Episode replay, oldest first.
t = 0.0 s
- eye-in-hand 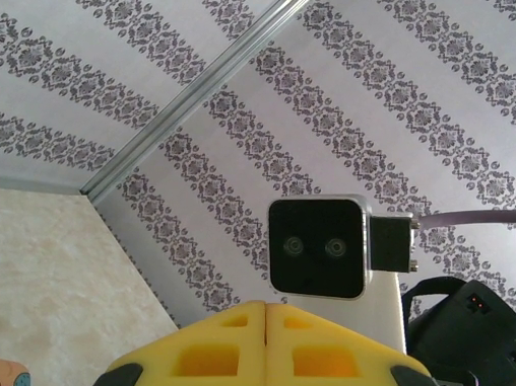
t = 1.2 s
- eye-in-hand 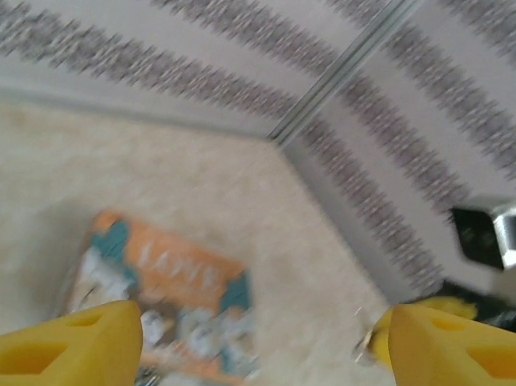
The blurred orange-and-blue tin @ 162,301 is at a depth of 34.7 cm.
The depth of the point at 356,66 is 85.8 cm.
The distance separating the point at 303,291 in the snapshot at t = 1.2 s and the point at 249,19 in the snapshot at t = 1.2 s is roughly 44.6 cm.
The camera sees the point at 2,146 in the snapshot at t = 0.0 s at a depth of 63.3 cm.
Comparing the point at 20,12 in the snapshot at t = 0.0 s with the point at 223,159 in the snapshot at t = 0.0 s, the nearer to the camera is the point at 20,12 in the snapshot at t = 0.0 s.
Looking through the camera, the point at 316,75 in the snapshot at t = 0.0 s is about 80.7 cm away.
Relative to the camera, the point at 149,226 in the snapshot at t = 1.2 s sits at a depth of 39.4 cm.
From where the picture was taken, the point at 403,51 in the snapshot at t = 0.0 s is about 76.8 cm away.
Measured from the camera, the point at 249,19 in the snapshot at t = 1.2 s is 64.2 cm away.
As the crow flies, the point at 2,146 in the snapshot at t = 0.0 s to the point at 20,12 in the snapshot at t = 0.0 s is 24.0 cm.
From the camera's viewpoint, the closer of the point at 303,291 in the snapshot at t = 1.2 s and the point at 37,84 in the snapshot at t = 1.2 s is the point at 37,84 in the snapshot at t = 1.2 s.
